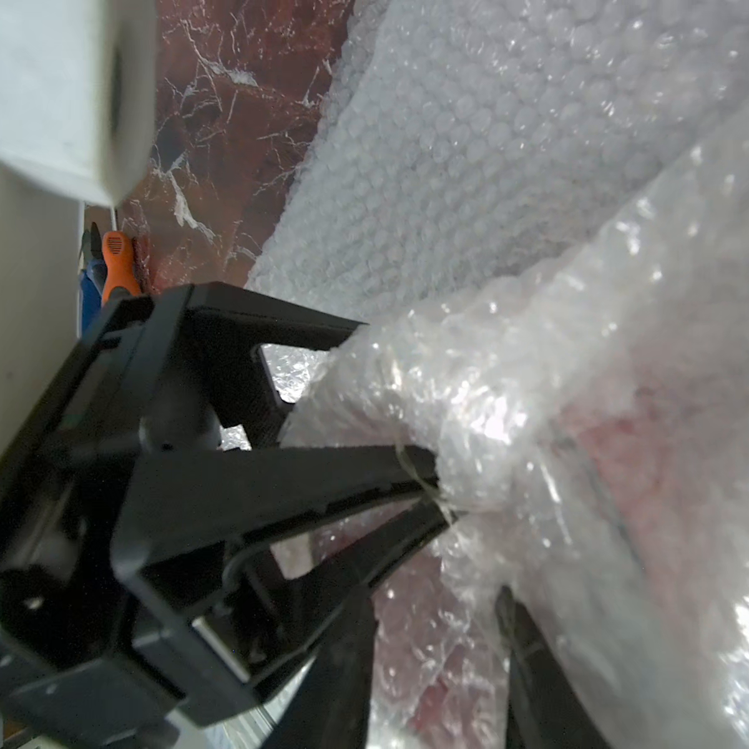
[request] Estimate the sideways and vertical offset of the bubble wrap sheet @ column 510, row 113 from the gripper's line of sight. Use a full sentence.
[reply] The gripper is lined up with the bubble wrap sheet @ column 510, row 113 once it moves 0.030 metres to the right and 0.098 metres up.
[request] Say the depth of the bubble wrap sheet @ column 510, row 113. Use a full sentence.
[reply] The bubble wrap sheet @ column 510, row 113 sits 0.166 metres from the camera.
